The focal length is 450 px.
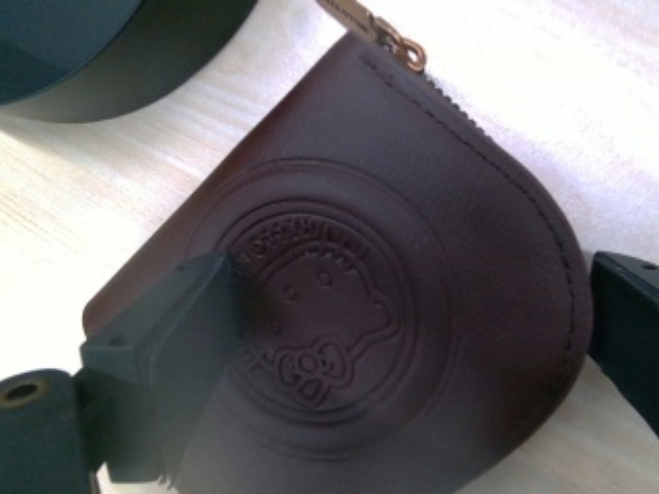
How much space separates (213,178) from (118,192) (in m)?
0.051

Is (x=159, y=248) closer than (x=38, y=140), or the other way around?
(x=159, y=248)

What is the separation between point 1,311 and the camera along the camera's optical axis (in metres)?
0.158

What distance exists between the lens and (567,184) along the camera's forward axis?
0.098m

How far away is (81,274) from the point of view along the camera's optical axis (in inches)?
5.73

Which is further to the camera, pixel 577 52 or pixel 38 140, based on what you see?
pixel 38 140

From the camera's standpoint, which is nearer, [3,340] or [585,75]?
[585,75]

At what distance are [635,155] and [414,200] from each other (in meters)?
0.054

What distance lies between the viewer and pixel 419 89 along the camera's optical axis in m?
0.082

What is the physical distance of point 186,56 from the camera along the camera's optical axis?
0.381ft

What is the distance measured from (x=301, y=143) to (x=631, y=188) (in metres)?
0.074

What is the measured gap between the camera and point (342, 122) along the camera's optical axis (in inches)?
3.42

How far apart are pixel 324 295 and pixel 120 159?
8.2 centimetres

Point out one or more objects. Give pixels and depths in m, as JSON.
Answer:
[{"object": "pouch", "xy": [377, 299], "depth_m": 0.088}]

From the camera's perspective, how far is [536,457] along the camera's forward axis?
4.27 inches

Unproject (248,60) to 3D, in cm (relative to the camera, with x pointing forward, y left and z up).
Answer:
(11.9, 2.1, 4.9)

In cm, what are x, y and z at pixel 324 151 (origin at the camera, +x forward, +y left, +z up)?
(8.9, 0.1, 1.9)

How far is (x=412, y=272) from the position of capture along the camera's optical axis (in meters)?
0.085
